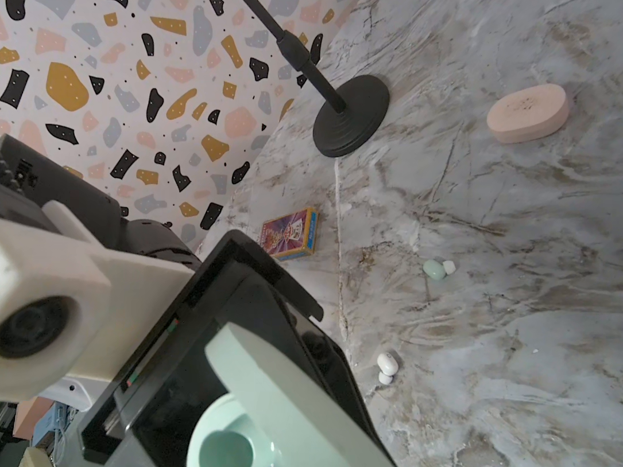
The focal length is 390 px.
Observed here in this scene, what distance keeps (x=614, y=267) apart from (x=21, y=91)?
71.7 centimetres

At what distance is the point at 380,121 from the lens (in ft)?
1.771

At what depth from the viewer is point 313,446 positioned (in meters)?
0.067

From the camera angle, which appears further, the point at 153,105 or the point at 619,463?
the point at 153,105

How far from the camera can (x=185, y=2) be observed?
0.617 m

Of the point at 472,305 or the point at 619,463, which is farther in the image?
the point at 472,305

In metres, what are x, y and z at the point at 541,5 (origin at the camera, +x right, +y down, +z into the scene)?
(0.230, -0.217, 0.469)

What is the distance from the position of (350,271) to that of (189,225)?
418 mm

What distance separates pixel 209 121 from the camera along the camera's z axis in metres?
0.705

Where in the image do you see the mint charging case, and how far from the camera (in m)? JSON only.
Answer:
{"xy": [312, 445], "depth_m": 0.067}

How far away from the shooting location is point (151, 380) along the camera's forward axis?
0.410 feet

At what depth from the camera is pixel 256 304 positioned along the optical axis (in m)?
0.123

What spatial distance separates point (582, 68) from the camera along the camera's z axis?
410mm

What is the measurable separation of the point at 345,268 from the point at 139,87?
0.444 meters

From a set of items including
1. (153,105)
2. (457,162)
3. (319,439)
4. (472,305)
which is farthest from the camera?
(153,105)

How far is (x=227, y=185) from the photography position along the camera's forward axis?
769mm

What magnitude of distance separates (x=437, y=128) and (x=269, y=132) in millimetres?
382

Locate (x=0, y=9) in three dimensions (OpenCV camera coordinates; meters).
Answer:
(-0.424, -0.288, 0.491)
